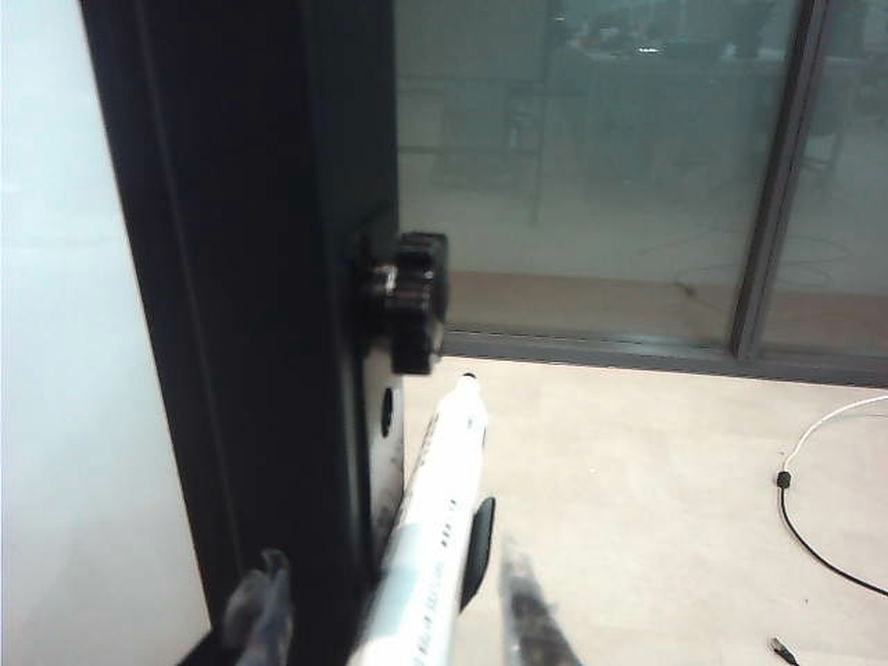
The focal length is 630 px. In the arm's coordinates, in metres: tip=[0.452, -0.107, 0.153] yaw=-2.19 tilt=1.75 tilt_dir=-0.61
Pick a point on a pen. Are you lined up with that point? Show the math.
Pen: at (434, 536)
Where the gripper would land if lowered vertically: (393, 604)
Offset right in the image: about 0.006 m
Offset up in the image: about 0.016 m
Image right, in the arm's axes = (cos(yaw), sin(yaw)) = (cos(-2.19), sin(-2.19)) = (-0.580, -0.814)
Image up, in the arm's axes = (-sin(yaw), cos(yaw)) = (0.814, -0.580)
Move = offset right * image right + offset up * image up = 0.006 * (-0.580, -0.814) + 0.016 * (0.814, -0.580) = (0.010, -0.014) m
Goal = tip + move = (0.452, -0.107) + (0.010, -0.014) = (0.462, -0.121) m
Length of the move = sqrt(0.010^2 + (-0.014)^2) = 0.017 m
Lined up (within 0.02 m)? 0.017 < 0.02, so yes
